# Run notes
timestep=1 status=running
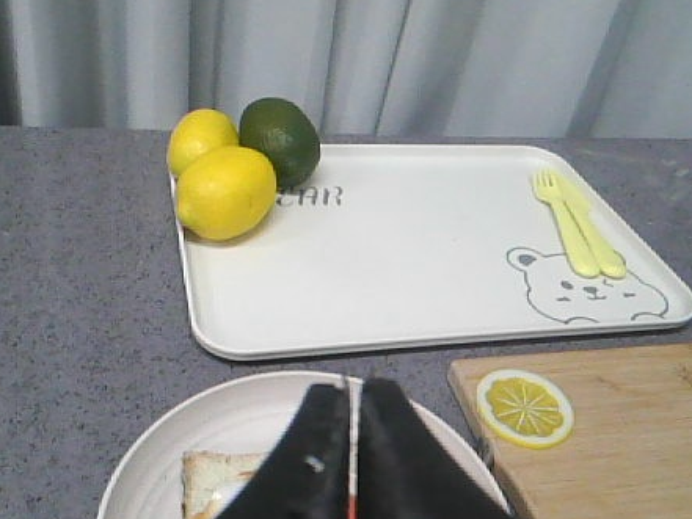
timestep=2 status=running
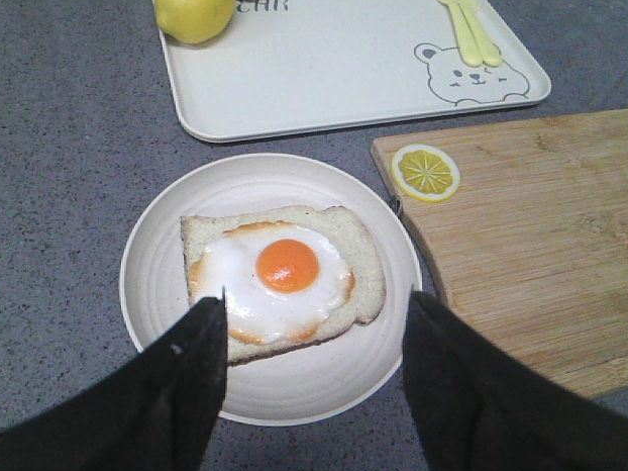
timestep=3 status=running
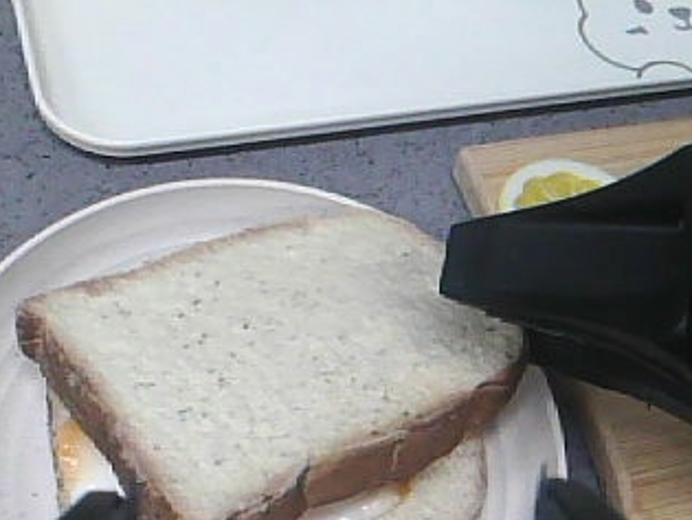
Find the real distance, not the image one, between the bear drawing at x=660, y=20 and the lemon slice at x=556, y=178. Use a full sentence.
The 3D distance between the bear drawing at x=660, y=20 and the lemon slice at x=556, y=178 comes to 14.3 cm.

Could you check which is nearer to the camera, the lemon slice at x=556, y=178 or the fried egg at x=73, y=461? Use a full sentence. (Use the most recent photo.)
Depth-wise, of the lemon slice at x=556, y=178 and the fried egg at x=73, y=461, the nearer is the fried egg.

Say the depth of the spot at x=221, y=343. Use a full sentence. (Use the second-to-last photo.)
The range from the camera to the spot at x=221, y=343 is 10.8 cm.

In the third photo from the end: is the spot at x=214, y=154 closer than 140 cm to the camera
Yes

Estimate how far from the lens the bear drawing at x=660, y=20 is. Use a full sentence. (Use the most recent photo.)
In camera coordinates, the bear drawing at x=660, y=20 has a depth of 51.8 cm.

